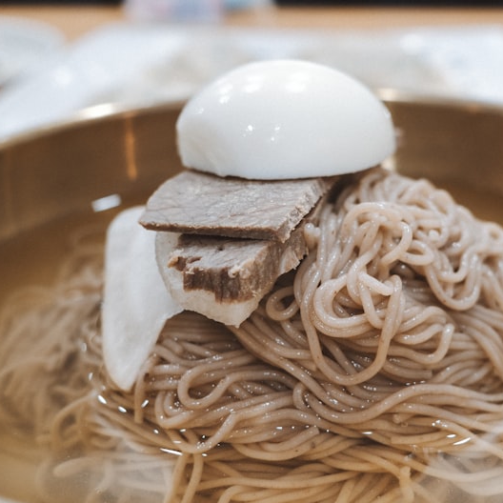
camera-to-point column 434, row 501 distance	23.7cm
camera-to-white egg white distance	25.1cm
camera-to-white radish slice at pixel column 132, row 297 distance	26.3cm
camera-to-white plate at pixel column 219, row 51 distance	47.2cm
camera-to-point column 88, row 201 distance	31.9cm
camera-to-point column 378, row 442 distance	25.0cm
